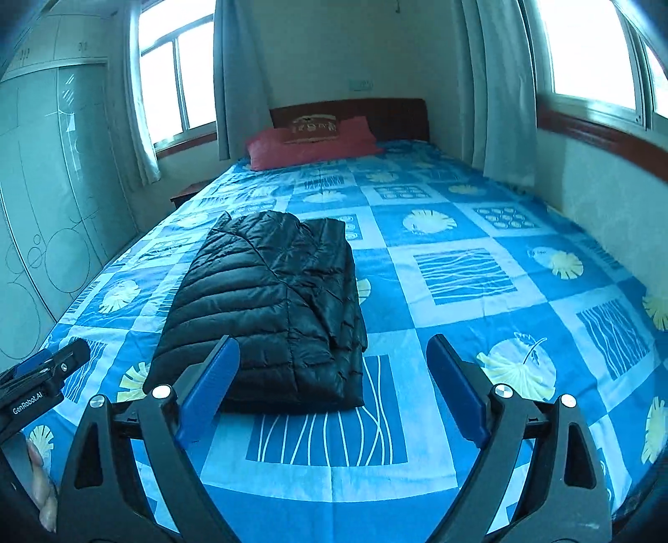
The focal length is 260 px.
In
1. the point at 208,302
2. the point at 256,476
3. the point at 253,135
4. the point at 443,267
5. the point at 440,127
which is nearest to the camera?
the point at 256,476

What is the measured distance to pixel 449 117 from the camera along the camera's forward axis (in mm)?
1199

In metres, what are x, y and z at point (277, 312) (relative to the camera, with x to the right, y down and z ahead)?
(-0.056, 0.041, 0.244)

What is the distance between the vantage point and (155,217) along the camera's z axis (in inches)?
81.01

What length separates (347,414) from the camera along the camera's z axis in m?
0.238

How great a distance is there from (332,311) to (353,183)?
2.381ft

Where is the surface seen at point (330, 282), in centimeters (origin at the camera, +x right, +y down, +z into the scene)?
(-0.5, 1.4, 30.2)

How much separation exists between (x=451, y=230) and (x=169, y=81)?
2544 millimetres

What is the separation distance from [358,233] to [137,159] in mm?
2341

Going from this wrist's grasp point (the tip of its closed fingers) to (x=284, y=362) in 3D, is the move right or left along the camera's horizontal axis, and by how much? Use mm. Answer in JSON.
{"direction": "left", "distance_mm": 43}

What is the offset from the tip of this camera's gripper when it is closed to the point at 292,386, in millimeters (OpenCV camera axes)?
(-36, 61, 70)

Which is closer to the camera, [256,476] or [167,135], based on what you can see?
[256,476]

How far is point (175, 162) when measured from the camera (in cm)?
178.9

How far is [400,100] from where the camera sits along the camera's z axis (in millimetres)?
1530

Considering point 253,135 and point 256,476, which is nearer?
point 256,476

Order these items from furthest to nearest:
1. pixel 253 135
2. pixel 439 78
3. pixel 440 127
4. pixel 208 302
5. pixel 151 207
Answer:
1. pixel 151 207
2. pixel 253 135
3. pixel 440 127
4. pixel 439 78
5. pixel 208 302

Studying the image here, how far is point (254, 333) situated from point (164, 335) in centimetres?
13.5

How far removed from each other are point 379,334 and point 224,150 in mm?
1893

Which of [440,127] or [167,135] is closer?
[440,127]

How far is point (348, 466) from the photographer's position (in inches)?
7.40

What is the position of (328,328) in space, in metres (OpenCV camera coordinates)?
(-0.006, 0.058, 0.253)

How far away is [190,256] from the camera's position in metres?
0.565

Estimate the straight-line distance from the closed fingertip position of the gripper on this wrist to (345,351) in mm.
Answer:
138

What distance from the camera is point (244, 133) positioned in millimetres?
1631

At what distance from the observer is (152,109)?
1.575m

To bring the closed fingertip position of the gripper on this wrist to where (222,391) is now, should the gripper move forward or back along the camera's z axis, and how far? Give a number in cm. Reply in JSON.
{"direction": "back", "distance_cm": 3.3}

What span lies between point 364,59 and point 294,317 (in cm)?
198.8
